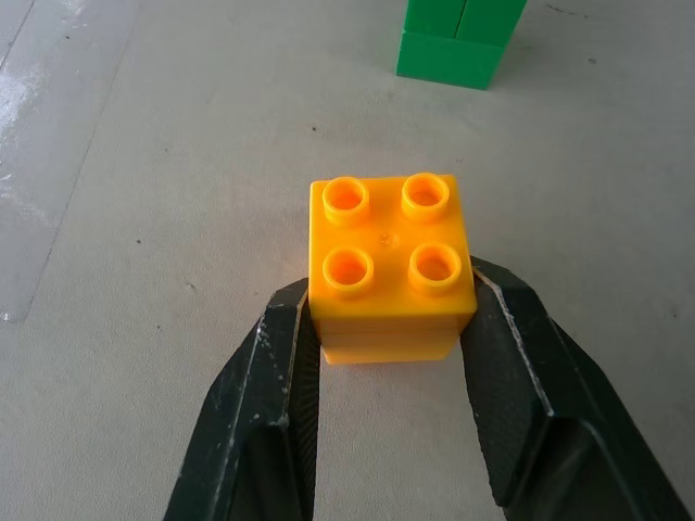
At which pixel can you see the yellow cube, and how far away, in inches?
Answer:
(x=390, y=267), 3.4 inches
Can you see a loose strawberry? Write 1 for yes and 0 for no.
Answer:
0
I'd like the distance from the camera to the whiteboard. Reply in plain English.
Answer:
This image doesn't seem to have a whiteboard in it.
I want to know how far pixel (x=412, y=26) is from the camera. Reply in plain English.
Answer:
Roughly 5.1 inches.
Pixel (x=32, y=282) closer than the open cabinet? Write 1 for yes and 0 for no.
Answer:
I can't spot any open cabinet.
